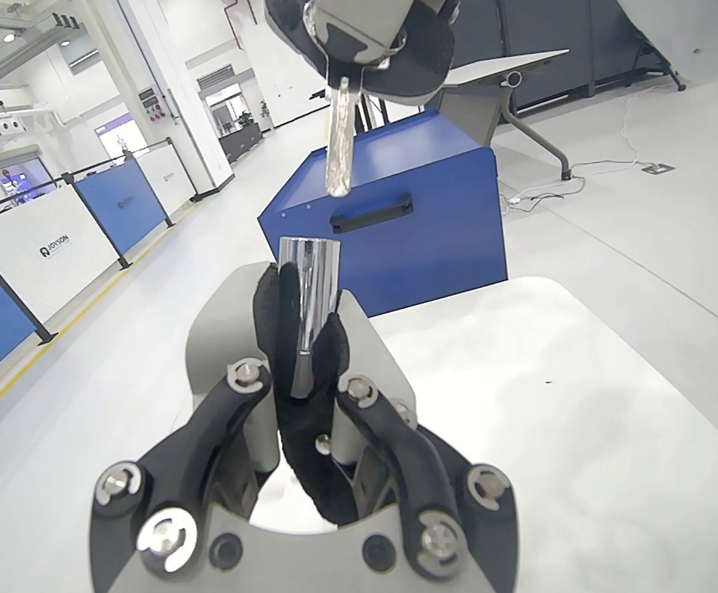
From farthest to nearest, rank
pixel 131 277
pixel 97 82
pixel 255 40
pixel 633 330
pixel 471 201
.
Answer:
1. pixel 255 40
2. pixel 97 82
3. pixel 131 277
4. pixel 633 330
5. pixel 471 201

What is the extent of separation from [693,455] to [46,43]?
6968 mm

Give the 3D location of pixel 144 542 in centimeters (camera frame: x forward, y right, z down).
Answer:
(5.3, -3.5, 4.1)

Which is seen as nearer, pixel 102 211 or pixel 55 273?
pixel 55 273

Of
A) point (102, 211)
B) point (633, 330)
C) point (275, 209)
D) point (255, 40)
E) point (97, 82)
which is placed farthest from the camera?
point (255, 40)

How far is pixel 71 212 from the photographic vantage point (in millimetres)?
3301

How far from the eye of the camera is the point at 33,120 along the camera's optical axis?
469.5 centimetres

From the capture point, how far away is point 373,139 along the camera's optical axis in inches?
42.02

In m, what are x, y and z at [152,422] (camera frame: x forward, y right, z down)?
(1.487, -0.927, 0.570)

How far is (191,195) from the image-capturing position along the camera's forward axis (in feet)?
19.569

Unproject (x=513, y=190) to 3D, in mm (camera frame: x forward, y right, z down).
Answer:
(2536, 1030, -710)

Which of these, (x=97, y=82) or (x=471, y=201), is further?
(x=97, y=82)

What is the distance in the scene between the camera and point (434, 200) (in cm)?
61.3

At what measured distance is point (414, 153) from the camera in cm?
70.5

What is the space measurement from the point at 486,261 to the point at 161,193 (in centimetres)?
573.1

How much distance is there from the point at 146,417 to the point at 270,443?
1.804 meters

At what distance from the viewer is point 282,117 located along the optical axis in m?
7.305

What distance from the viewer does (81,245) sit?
3348 mm

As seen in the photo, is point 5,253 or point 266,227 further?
point 5,253

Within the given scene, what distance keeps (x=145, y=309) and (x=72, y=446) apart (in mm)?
1387

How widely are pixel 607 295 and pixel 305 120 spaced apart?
7.784 metres

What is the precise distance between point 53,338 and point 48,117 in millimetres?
4514

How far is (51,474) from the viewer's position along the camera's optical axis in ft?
4.441
